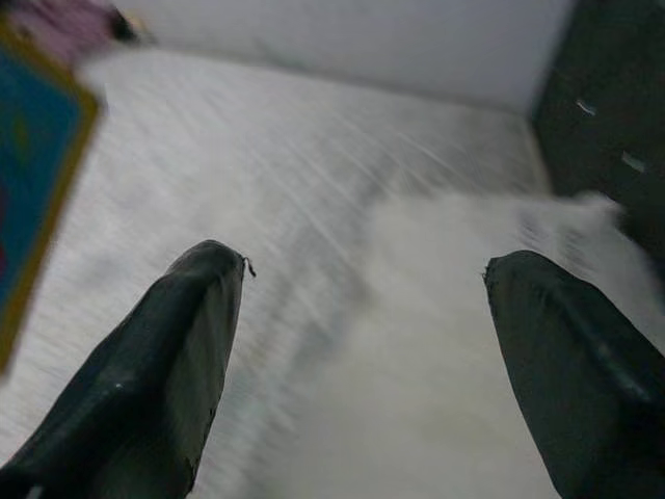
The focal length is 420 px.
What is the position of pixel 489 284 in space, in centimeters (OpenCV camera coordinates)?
(4.0, 1.0, 10.8)

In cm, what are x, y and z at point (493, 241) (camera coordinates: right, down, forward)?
(16.6, -0.5, 43.8)

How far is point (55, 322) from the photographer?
49.2 centimetres

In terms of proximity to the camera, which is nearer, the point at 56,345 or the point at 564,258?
the point at 564,258

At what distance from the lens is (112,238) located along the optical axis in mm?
620

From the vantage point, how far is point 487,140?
103.2cm

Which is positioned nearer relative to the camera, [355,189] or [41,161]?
[41,161]

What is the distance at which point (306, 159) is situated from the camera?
0.87 metres

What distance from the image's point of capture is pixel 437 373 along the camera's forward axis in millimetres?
312

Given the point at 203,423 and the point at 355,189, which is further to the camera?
the point at 355,189

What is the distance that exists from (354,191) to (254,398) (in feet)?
1.49

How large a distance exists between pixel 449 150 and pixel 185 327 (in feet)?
3.22

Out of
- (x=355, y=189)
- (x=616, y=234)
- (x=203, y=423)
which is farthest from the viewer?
(x=355, y=189)

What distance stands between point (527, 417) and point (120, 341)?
0.257 feet

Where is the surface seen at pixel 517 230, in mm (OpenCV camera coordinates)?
(199, -17, 455)

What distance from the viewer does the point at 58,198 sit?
25.3 centimetres

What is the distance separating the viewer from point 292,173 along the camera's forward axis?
2.698 feet

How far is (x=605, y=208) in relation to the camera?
1.669ft

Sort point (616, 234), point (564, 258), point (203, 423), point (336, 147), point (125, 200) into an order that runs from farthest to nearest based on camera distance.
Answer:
point (336, 147) → point (125, 200) → point (616, 234) → point (564, 258) → point (203, 423)

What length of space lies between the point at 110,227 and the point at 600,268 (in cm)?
63.8

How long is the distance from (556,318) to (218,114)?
40.89 inches

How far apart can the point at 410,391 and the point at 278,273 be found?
0.33 m

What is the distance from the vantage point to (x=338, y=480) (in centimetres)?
27.5
